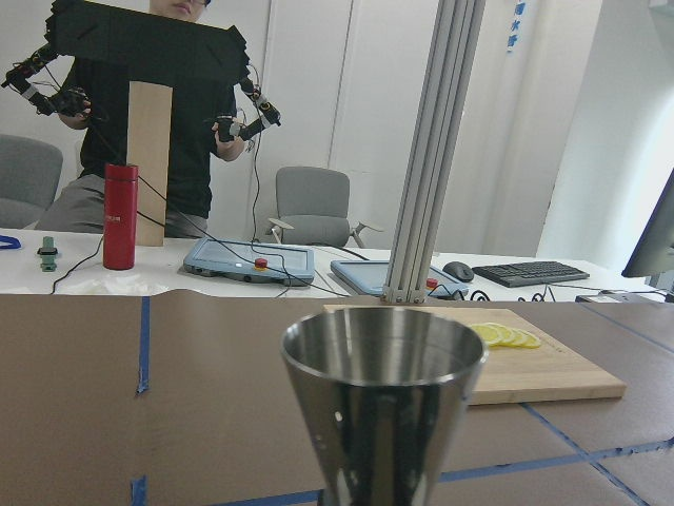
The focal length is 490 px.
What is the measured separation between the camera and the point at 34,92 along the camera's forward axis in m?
1.23

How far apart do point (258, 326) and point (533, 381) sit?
0.34 metres

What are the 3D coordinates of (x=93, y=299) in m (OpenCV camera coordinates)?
(-0.323, 0.058, 0.647)

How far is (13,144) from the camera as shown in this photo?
1.87m

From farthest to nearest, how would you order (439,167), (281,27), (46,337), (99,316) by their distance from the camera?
(281,27), (439,167), (99,316), (46,337)

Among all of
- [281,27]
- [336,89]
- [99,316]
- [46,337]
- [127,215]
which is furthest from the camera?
[336,89]

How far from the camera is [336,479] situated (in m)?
0.11

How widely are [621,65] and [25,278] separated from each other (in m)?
2.63

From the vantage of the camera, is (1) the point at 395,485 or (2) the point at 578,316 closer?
(1) the point at 395,485

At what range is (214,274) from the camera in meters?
1.09

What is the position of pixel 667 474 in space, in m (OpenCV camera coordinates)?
(0.315, 0.209, 0.464)

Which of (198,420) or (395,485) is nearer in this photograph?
(395,485)

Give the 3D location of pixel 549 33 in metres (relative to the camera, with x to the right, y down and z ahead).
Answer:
(1.056, -1.111, 2.438)

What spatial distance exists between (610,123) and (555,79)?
359mm

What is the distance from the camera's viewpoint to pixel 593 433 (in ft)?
1.69

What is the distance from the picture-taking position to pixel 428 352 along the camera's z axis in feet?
0.47

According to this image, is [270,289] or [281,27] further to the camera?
[281,27]

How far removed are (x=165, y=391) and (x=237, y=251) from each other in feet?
2.46

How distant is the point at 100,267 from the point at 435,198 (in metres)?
0.73

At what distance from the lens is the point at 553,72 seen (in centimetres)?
242.8

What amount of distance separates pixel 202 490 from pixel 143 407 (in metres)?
0.12

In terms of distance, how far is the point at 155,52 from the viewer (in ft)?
3.68

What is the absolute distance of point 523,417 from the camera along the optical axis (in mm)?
523
